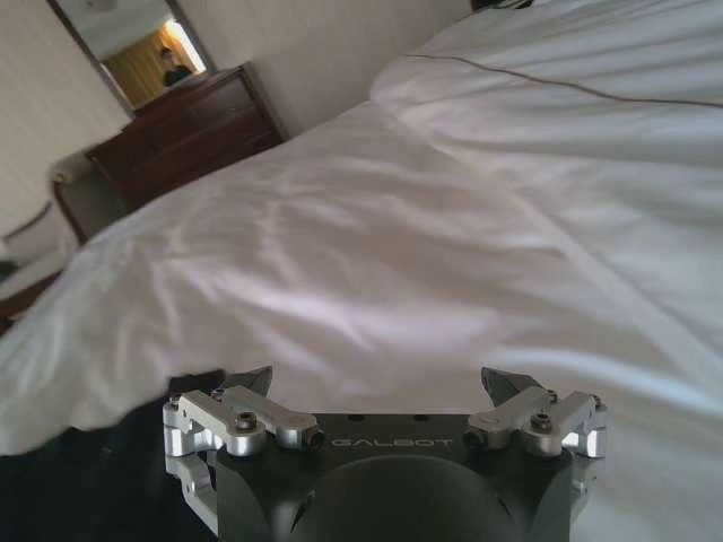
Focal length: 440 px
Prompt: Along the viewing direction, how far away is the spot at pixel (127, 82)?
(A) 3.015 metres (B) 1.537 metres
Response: (A)

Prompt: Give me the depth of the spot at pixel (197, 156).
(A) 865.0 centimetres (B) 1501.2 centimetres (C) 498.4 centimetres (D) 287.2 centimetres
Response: (D)

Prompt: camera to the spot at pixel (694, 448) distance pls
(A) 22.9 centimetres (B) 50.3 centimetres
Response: (A)

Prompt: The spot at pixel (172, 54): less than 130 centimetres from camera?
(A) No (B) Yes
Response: (A)

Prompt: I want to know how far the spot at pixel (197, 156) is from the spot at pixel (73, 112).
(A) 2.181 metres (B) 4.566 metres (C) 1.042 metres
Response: (C)

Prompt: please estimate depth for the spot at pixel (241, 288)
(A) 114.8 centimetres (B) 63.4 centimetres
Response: (B)

